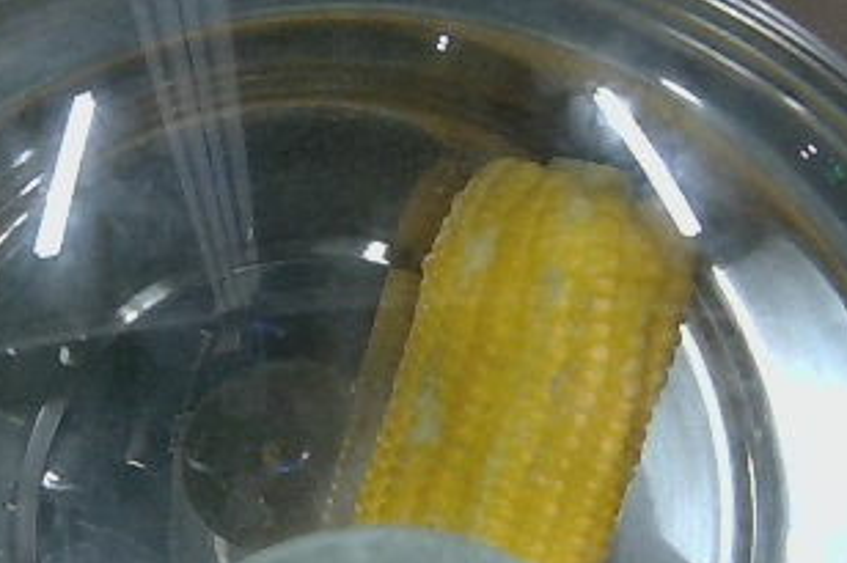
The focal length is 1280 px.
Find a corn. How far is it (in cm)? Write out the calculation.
Location: (554, 292)
Edges: (410, 325), (653, 403)
Size in the image = sqrt((653 - 410)^2 + (403 - 325)^2) = 255 px
Physical size ≈ 4.9 cm
Depth = focal length * physical size / size in the image = 1280 * 4.9 / 255 = 24.6 cm
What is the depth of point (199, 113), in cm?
23.5
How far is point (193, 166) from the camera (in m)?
0.253
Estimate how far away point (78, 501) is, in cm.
27.6
